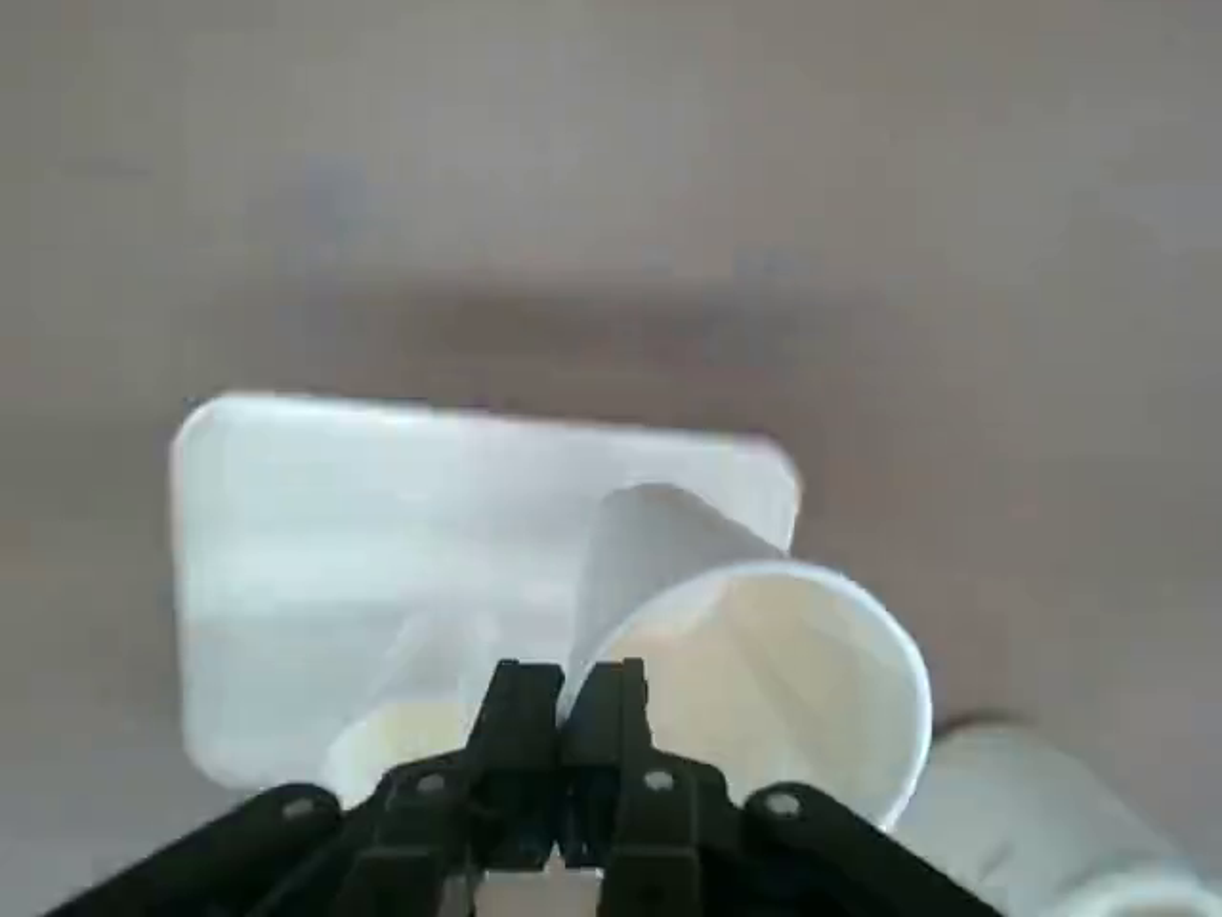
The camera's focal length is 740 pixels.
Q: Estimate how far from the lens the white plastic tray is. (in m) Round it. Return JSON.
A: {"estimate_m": 0.37}
